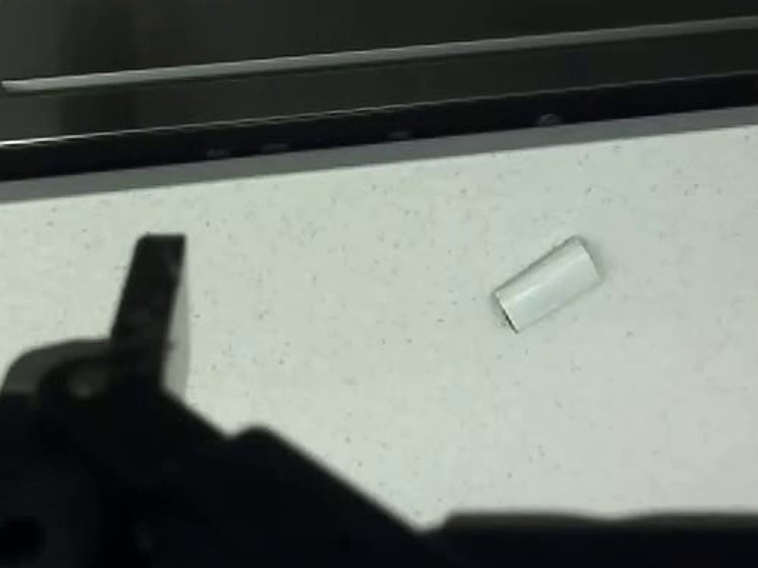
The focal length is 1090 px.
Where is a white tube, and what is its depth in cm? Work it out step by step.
Position in the image: (549, 286)
Endpoints: (505, 312), (591, 257)
Apparent span = sqrt((591 - 505)**2 + (312 - 257)**2) = 102 px
True span ~ 5.2 cm
Depth = focal length * true span / apparent span = 1090 * 5.2 / 102 = 55.6 cm
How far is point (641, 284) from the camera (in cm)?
57.7
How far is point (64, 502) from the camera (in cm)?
11.3
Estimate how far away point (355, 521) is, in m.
0.088
